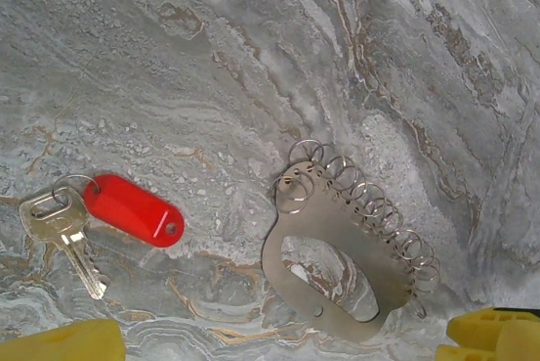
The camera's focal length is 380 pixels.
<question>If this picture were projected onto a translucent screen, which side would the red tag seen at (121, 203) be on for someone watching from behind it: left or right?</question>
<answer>right</answer>
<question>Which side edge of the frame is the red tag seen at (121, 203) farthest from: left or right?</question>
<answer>right</answer>
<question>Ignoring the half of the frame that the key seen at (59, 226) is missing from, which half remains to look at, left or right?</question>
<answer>left</answer>
